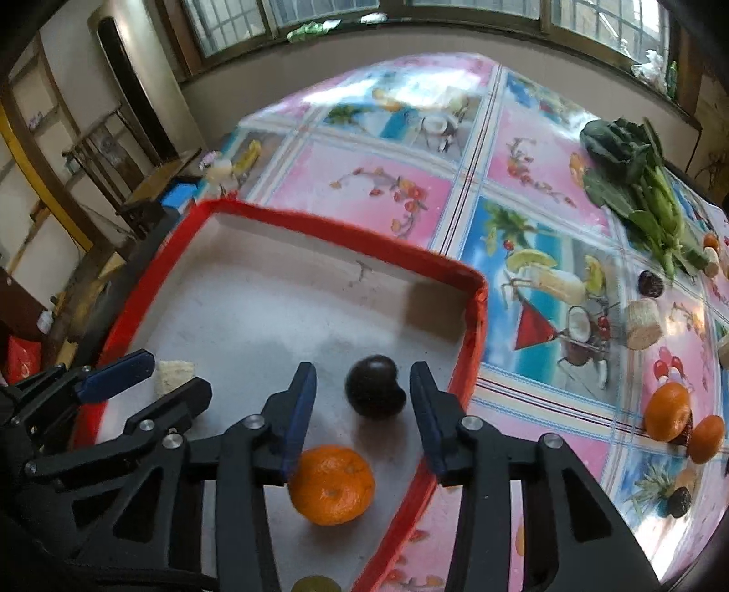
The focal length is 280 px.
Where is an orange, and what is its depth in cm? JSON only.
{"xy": [332, 485], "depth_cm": 8.4}
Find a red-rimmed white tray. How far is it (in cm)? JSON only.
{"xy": [318, 227], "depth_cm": 14.9}
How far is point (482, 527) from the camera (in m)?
0.040
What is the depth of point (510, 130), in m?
0.197
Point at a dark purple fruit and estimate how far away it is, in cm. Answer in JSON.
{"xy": [374, 392], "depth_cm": 10.6}
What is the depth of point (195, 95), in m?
1.100
